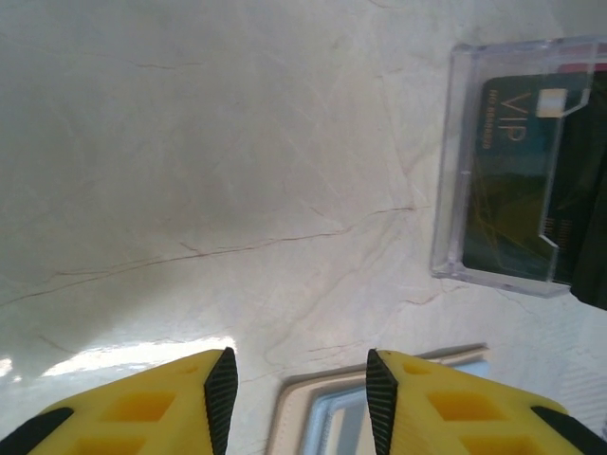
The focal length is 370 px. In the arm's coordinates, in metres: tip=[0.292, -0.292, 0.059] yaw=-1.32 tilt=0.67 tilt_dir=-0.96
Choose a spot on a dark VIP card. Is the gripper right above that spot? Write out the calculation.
Dark VIP card: at (511, 180)
Spot straight below the gripper: (228, 312)
Offset right in the picture ≈ 0.123 m
Offset up in the picture ≈ 0.038 m
Picture right, in the arm's axes = (cos(yaw), sin(yaw)) = (cos(-1.32), sin(-1.32)) = (0.248, -0.969)
Picture up, in the arm's axes = (-sin(yaw), cos(yaw)) = (0.969, 0.248)
Move = offset right * picture right + offset up * picture up = 0.123 * (0.248, -0.969) + 0.038 * (0.969, 0.248) = (0.067, -0.110) m
Goal = tip + move = (0.292, -0.292) + (0.067, -0.110) = (0.359, -0.402) m
Distance to move = sqrt(0.067^2 + (-0.110)^2) = 0.129 m
Lined up (within 0.02 m)? 0.129 >= 0.02, so no
